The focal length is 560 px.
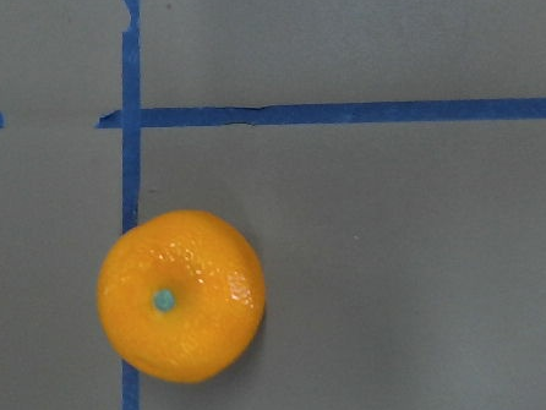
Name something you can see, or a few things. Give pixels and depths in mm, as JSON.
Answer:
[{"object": "orange", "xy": [181, 295], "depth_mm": 238}]

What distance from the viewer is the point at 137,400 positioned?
298mm

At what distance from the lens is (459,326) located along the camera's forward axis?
0.898ft

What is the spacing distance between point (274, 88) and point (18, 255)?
16.3 centimetres

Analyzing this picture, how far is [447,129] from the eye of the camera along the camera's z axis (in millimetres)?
271

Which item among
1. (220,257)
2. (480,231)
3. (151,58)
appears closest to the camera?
(220,257)

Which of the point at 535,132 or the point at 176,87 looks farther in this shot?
the point at 176,87

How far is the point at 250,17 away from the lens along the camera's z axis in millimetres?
283

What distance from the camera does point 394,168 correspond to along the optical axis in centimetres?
27.5

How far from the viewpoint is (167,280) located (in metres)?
0.238

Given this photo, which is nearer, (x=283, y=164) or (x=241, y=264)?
(x=241, y=264)

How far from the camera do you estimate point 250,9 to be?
0.927 ft

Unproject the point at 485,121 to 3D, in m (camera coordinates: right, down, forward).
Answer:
(0.102, -0.040, 0.268)

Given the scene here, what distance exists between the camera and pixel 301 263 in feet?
0.930

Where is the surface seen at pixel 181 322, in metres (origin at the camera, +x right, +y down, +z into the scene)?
(-0.038, 0.049, 0.237)

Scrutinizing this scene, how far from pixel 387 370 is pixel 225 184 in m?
0.122

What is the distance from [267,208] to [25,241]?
0.132 metres

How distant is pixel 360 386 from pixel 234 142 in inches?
5.38
